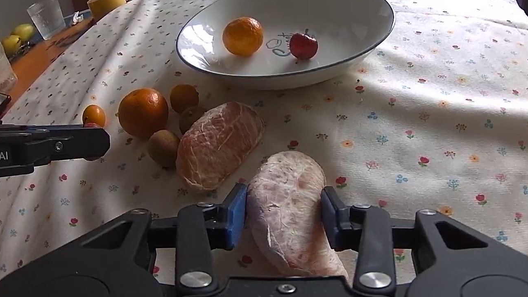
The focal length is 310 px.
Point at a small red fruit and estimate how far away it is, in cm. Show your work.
Position in the image: (303, 46)
Opposite edges: (289, 42), (316, 51)
Size in pixels = √((316 - 289)² + (51 - 42)²) = 28 px
Real size ≈ 2.5 cm
Depth = focal length × real size / size in pixels = 310 × 2.5 / 28 = 27.7 cm
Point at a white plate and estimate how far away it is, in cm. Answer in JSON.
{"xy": [349, 19], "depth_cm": 30.3}
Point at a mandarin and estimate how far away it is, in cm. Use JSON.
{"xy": [144, 107], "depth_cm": 21.6}
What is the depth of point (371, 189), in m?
0.17
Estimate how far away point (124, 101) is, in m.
0.22
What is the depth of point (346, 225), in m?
0.09
